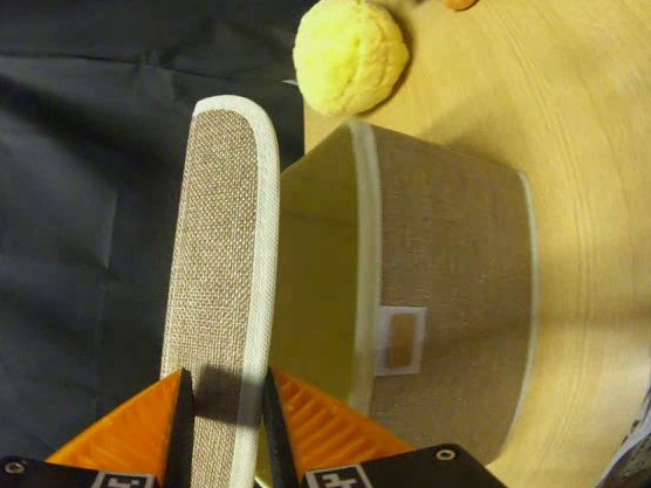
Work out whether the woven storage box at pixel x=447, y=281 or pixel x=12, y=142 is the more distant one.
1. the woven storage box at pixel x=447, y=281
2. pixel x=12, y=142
2.
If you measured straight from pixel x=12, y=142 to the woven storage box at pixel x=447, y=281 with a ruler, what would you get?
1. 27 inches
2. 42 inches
2.
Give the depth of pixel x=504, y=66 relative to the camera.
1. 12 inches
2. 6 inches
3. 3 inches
1.
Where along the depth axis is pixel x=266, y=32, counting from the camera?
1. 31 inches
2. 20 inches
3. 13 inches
1.
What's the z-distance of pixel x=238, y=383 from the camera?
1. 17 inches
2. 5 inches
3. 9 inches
2.
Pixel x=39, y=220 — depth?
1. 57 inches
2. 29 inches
2.
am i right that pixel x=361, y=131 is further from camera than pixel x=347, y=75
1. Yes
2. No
2.
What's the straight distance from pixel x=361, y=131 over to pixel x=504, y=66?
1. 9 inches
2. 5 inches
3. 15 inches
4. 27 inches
1.
